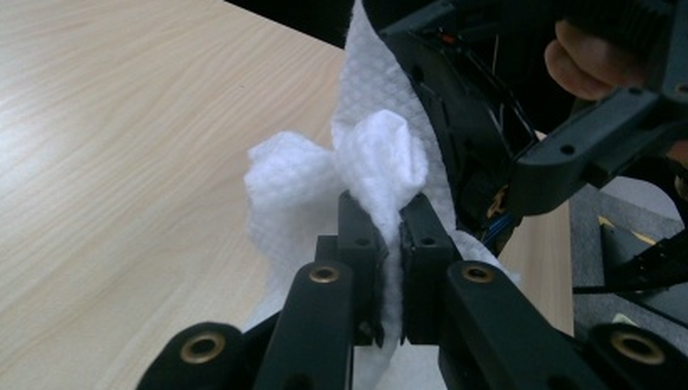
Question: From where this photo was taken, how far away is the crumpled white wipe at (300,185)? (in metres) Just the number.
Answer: 0.114

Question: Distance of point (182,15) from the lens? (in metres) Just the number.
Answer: 0.395

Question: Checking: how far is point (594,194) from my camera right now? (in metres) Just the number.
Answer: 1.505

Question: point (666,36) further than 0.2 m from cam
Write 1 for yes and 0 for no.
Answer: 0

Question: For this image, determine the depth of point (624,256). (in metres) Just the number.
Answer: 1.281

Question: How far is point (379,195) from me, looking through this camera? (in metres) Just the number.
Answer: 0.092

